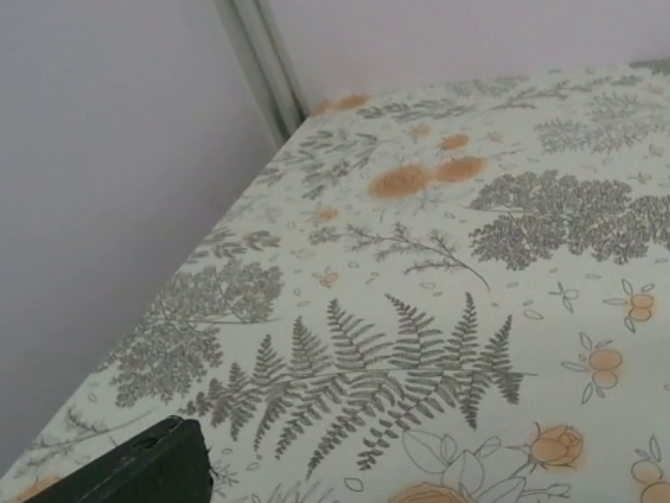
If I drew a straight line from the point at column 539, row 346 to the point at column 374, row 174, how long would it be? Report lengths in inches. No need to be exact. Use a full sentence.
The distance separating the point at column 539, row 346 and the point at column 374, row 174 is roughly 8 inches.

Could you tell me how far apart the point at column 513, row 57 and the point at column 141, row 287 really are? Report lengths in inches. No need to be exact. Use a full sentence.
The straight-line distance between the point at column 513, row 57 and the point at column 141, row 287 is 13 inches.

What distance is there between the point at column 351, row 442 and the point at column 399, row 410? Report lengths in inches. No need to be exact. Use a full sentence.
The distance from the point at column 351, row 442 to the point at column 399, row 410 is 1 inch.

Checking: how far is the point at column 272, row 66 from my camera right now? Report lengths in inches. No need to be exact. Use a full sentence.
In this image, the depth of the point at column 272, row 66 is roughly 21 inches.

